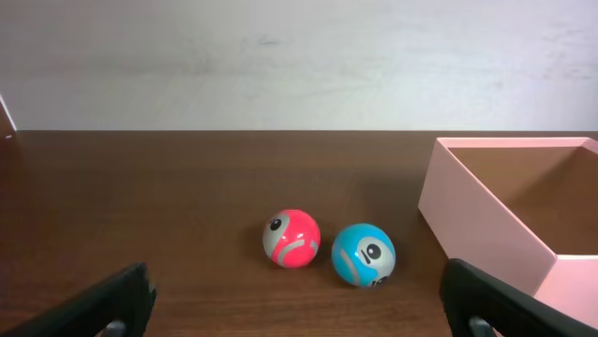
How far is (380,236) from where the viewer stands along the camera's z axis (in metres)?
0.275

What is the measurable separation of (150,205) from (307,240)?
23.4 cm

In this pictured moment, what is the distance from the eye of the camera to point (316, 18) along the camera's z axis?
1.724 feet

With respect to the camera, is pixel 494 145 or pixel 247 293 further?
pixel 494 145

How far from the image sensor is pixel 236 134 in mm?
605

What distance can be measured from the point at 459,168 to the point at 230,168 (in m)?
0.327

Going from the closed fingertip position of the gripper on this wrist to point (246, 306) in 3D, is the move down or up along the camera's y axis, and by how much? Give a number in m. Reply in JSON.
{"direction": "down", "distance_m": 0.090}

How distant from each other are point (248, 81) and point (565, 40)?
0.596 metres

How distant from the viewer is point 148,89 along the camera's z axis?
0.576 m

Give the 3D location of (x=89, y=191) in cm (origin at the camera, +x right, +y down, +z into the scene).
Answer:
(-29.8, 3.1, 42.4)

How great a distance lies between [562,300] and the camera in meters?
0.215

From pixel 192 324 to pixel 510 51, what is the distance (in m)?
0.674

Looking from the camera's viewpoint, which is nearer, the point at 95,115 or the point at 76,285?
the point at 76,285

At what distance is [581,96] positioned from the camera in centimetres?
61.3

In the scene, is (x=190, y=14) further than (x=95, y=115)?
No

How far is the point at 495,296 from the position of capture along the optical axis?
0.070 metres

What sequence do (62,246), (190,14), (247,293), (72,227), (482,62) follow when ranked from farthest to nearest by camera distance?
1. (482,62)
2. (190,14)
3. (72,227)
4. (62,246)
5. (247,293)

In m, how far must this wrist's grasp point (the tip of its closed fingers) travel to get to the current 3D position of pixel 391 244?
0.202

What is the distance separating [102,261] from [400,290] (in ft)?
0.997

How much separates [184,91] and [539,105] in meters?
0.717

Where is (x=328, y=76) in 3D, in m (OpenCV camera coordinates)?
(0.053, -0.176, 0.576)

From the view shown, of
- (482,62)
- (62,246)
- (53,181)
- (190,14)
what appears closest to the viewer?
(62,246)

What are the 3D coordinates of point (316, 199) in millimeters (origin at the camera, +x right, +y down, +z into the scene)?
(22, 42, 415)

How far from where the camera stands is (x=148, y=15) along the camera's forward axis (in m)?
0.513

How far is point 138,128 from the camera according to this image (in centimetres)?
61.4

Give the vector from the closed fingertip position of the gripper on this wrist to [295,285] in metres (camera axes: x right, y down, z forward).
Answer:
(-0.004, 0.079, 0.197)

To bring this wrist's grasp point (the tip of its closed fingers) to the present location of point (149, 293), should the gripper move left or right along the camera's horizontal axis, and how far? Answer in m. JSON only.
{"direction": "left", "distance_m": 0.047}
